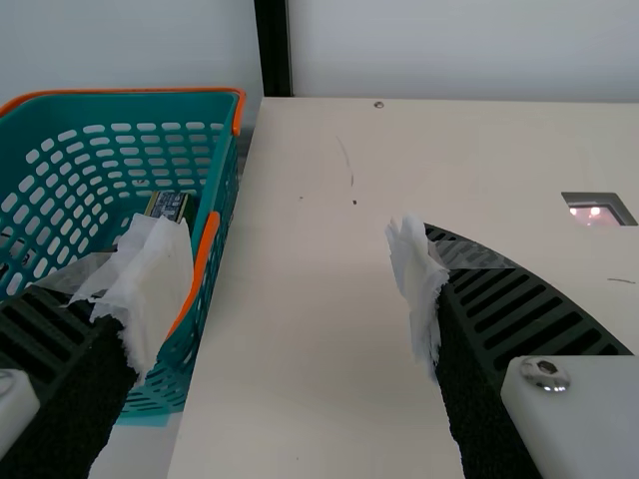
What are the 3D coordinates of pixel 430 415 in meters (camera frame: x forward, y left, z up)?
(0.287, -0.082, -0.135)

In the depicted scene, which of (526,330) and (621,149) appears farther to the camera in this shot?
(621,149)

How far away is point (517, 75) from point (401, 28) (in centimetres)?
19.3

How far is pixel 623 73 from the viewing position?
568 mm

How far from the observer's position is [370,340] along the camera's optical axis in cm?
32.6

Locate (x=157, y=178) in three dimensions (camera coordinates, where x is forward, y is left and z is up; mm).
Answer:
(581, 243, 82)

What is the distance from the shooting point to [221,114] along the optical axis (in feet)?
1.68

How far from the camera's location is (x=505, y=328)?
3.19 inches

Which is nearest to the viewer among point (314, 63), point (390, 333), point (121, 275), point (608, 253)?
point (121, 275)

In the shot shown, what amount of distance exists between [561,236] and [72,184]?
23.45 inches

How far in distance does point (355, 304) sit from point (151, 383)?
0.19 meters

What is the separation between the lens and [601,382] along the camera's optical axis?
63mm

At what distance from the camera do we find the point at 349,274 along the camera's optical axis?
37.0 cm

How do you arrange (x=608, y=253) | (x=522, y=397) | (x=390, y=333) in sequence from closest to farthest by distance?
(x=522, y=397)
(x=390, y=333)
(x=608, y=253)

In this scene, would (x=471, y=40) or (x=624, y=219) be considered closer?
(x=624, y=219)

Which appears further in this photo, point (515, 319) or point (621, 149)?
point (621, 149)

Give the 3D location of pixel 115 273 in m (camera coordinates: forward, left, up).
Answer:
(0.098, 0.052, -0.010)

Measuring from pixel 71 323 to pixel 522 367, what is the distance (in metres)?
0.09

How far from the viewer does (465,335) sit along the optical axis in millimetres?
81

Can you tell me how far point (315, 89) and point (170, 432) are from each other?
1.668 feet

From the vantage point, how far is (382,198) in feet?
1.43

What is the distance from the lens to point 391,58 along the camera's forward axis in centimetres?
57.7

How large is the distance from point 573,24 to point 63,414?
2.242 feet
